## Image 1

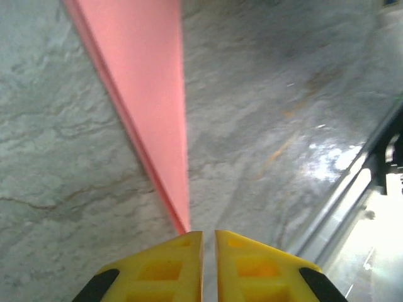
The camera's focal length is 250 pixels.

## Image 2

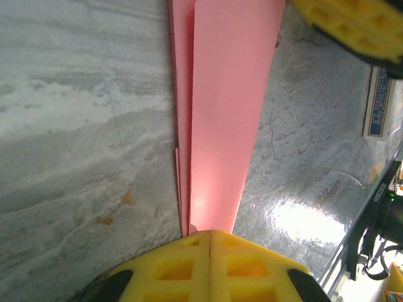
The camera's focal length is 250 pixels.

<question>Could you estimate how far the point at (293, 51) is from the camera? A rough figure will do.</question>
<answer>11 centimetres</answer>
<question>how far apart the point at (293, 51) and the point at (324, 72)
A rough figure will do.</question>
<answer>4 centimetres</answer>
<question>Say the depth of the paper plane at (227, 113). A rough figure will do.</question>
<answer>9 centimetres</answer>
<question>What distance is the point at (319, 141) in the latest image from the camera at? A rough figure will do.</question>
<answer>16 centimetres</answer>
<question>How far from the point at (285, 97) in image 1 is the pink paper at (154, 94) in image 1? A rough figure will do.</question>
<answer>8 centimetres</answer>
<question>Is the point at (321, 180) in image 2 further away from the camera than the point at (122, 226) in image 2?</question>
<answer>yes</answer>
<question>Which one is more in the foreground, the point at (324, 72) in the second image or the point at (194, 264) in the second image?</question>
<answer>the point at (194, 264) in the second image</answer>
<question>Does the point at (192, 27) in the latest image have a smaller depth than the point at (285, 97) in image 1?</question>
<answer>yes</answer>
